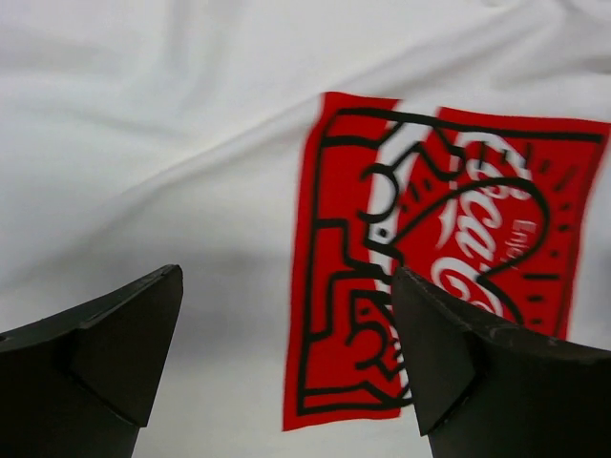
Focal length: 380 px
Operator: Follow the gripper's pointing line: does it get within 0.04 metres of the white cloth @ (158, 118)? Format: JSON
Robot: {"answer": false}
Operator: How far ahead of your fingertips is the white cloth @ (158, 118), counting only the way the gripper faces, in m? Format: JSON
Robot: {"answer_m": 0.113}
